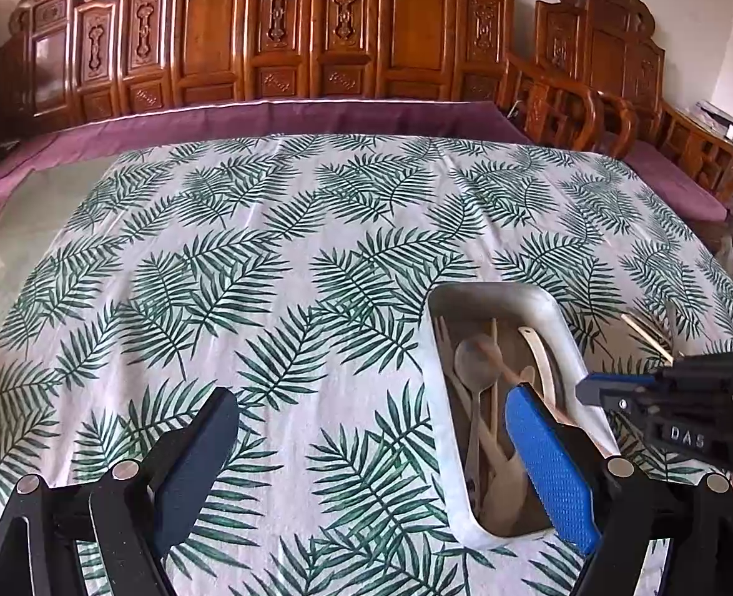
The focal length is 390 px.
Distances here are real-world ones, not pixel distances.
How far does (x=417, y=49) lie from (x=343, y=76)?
10.62 inches

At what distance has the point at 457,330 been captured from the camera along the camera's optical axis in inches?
13.44

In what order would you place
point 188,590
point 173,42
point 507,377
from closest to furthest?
1. point 188,590
2. point 507,377
3. point 173,42

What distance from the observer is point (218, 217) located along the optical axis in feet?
1.509

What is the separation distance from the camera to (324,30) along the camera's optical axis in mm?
1032

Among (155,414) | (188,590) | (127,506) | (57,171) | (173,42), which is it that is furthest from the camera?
(173,42)

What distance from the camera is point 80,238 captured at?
0.417 m

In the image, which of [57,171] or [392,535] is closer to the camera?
[392,535]

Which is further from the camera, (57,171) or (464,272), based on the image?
(57,171)

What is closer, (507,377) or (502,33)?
(507,377)

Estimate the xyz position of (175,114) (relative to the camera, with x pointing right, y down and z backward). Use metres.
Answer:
(-0.624, -0.590, -1.031)

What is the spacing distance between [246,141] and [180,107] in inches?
29.91

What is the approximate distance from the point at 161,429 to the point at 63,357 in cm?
14.7

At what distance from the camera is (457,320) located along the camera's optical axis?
343 mm

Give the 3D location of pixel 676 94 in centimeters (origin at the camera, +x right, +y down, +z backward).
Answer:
(152.2, -98.8, -122.0)

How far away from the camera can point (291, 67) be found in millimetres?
1090

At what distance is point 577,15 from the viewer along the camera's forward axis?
39.67 inches

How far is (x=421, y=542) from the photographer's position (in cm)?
22.2

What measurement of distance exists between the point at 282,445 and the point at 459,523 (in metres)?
0.139

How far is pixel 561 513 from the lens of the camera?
0.244ft

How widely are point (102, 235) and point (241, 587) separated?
45.2cm

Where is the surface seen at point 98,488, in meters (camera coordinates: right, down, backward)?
(-0.061, 0.044, -0.064)

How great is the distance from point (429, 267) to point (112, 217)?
1.449 ft
